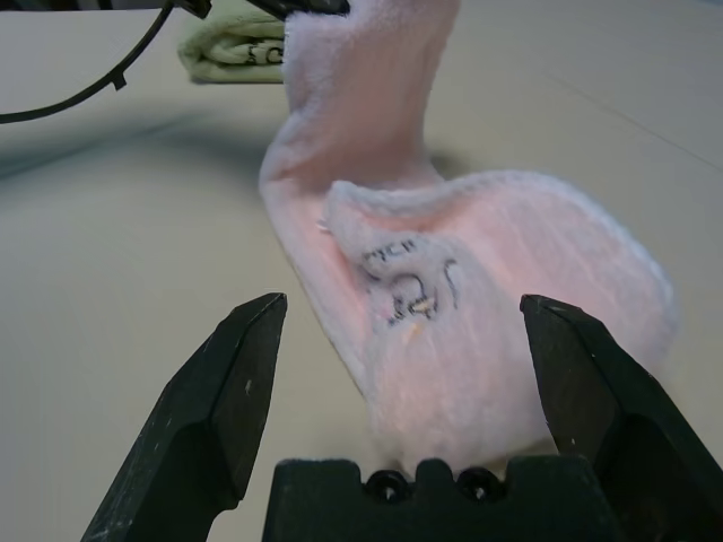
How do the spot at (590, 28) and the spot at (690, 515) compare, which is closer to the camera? spot at (690, 515)
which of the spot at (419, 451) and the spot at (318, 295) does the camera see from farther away spot at (318, 295)
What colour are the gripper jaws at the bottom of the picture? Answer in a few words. Black
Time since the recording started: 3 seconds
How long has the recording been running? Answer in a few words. 3 seconds
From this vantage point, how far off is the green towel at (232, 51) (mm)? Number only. 447
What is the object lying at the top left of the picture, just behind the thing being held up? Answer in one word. Towel
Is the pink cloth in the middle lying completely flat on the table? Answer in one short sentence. No, it is partly lifted up and bunched over.
